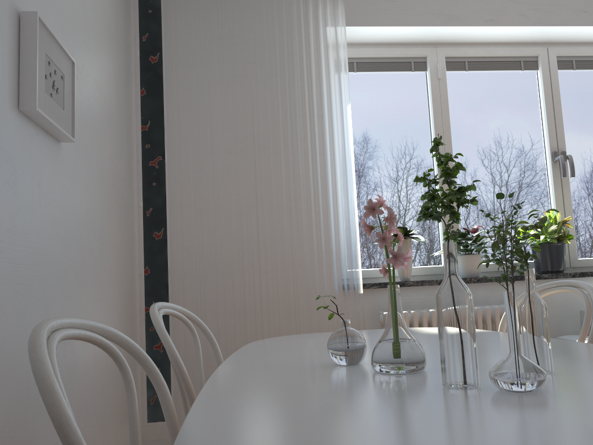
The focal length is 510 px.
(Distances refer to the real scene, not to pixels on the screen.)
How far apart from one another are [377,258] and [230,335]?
1035 mm

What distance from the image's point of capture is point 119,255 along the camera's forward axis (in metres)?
2.35

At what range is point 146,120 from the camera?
113 inches

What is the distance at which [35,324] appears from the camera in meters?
1.39

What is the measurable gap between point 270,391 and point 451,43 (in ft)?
10.0

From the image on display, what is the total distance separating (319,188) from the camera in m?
2.84

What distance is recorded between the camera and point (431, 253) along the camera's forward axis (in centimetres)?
320

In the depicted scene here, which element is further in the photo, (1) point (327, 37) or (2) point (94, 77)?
(1) point (327, 37)

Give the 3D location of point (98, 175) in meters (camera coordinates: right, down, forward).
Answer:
(-0.80, -0.23, 2.07)

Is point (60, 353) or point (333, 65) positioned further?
point (333, 65)

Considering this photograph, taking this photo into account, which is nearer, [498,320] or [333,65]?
[498,320]

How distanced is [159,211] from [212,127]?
54 cm

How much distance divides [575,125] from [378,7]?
1526 millimetres

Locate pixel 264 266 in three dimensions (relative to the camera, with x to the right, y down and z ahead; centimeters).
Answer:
(-17, 19, 278)

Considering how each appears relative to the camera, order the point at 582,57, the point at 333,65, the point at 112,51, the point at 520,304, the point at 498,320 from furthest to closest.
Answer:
the point at 582,57 → the point at 333,65 → the point at 498,320 → the point at 112,51 → the point at 520,304

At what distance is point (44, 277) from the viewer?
57.9 inches

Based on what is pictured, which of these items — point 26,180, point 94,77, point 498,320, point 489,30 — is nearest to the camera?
point 26,180

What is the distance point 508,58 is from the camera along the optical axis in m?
3.37

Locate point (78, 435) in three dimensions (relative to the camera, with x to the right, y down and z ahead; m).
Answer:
(-0.25, 0.23, 0.59)

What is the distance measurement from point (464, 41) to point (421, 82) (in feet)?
1.24

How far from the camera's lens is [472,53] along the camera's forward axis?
333cm

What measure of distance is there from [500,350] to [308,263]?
1635 mm

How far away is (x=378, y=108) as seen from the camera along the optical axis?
3266 millimetres
